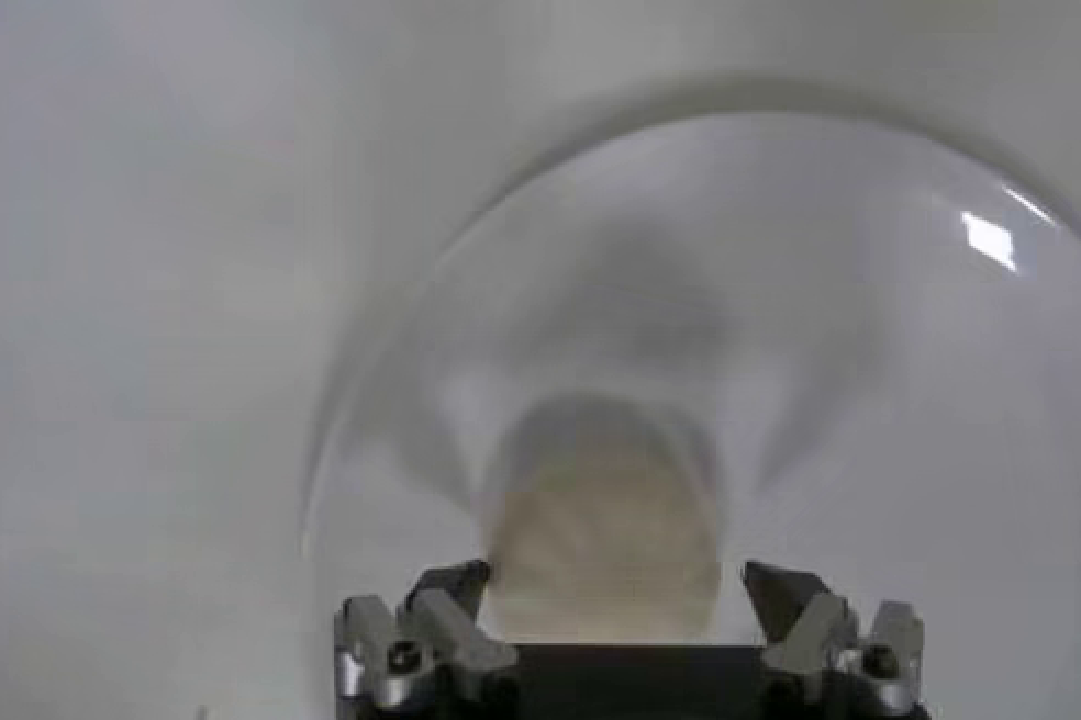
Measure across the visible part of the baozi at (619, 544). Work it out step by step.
Physical size ≈ 8.1 cm
Endpoints: (491, 544), (715, 544)
Apparent size = 715 − 491 = 224 px
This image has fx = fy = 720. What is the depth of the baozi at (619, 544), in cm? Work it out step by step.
Depth = focal length × physical size / apparent size = 720 × 8.1 / 224 = 26.0 cm
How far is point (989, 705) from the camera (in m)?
0.274
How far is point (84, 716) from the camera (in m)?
0.246
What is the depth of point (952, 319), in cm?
26.2
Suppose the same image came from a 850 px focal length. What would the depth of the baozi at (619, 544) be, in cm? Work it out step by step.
Depth = focal length × physical size / apparent size = 850 × 8.1 / 224 = 30.7 cm
